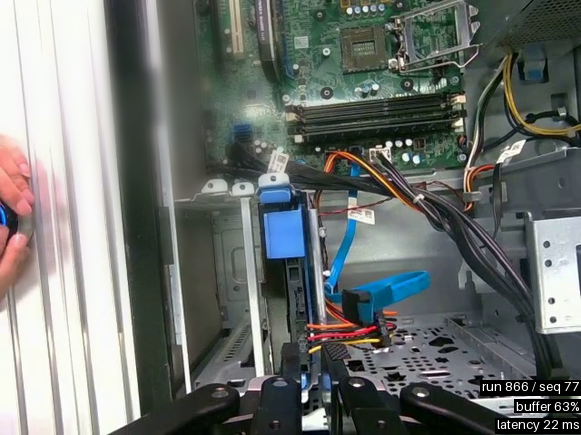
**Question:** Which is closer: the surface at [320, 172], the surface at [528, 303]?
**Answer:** the surface at [528, 303]

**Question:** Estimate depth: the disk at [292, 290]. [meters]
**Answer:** 0.208 m

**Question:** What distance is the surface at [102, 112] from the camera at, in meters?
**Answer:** 0.376 m

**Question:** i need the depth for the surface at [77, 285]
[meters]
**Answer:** 0.379 m

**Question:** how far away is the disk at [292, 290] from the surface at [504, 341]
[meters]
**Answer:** 0.194 m

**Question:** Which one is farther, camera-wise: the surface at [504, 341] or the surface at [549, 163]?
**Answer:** the surface at [504, 341]

